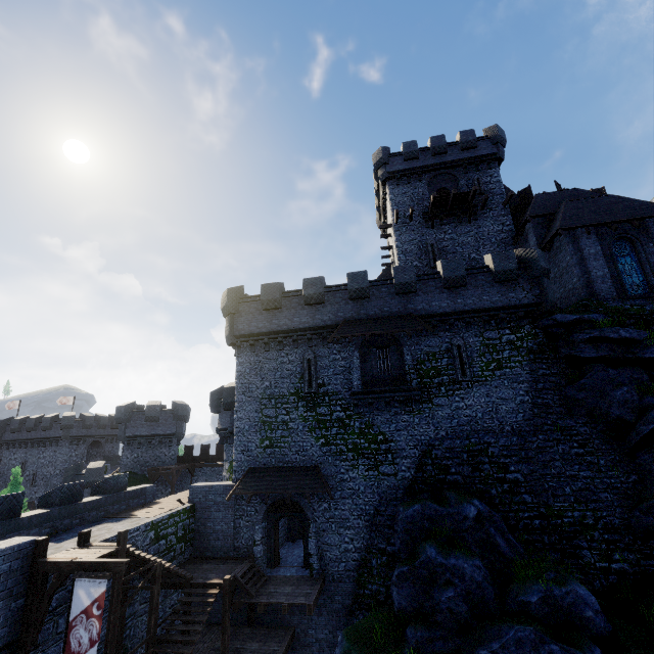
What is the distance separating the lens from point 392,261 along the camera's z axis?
3092 centimetres

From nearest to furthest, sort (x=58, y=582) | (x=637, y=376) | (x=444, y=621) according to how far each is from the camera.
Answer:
(x=58, y=582) < (x=444, y=621) < (x=637, y=376)

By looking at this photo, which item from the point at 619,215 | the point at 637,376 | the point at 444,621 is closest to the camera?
the point at 444,621

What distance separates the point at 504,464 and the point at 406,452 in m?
5.05

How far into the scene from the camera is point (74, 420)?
44.7 metres

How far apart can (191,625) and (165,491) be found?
2339 cm

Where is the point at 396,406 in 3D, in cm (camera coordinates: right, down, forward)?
(419, 475, 1959)

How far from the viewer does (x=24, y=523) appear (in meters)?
13.9

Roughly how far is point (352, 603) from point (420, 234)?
2621 centimetres

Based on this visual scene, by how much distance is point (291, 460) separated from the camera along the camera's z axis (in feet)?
65.0

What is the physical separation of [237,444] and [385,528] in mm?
9976

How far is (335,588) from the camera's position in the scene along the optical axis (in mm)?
17438

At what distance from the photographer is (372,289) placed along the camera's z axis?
21562 mm

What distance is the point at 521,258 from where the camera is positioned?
20469mm

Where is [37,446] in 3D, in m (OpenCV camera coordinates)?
(-39.48, 16.22, 44.56)

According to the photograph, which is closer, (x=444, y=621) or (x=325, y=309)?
(x=444, y=621)

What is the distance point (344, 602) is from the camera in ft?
56.4

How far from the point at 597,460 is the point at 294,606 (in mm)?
17480

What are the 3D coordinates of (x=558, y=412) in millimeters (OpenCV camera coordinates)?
(12564, 4632, 17750)

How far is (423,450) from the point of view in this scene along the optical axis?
18609 mm

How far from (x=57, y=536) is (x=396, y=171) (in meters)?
34.0

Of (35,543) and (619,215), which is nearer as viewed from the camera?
(35,543)

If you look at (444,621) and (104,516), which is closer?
(444,621)
